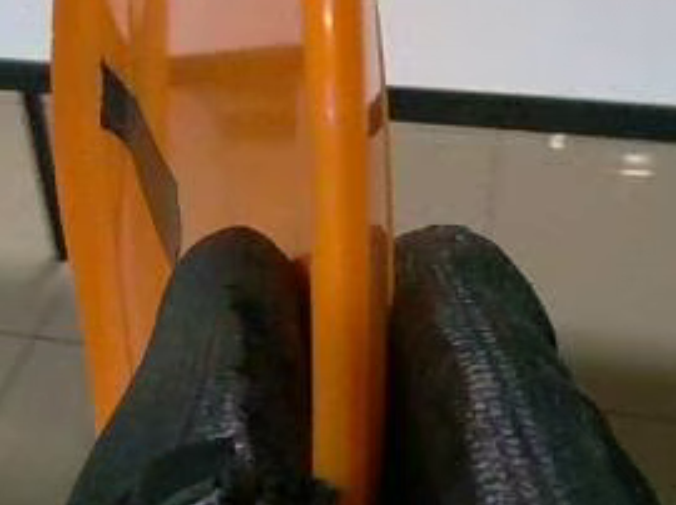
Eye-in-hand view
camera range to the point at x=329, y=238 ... 0.069 m.
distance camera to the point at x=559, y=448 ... 0.064 m.
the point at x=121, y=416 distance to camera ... 0.067 m.
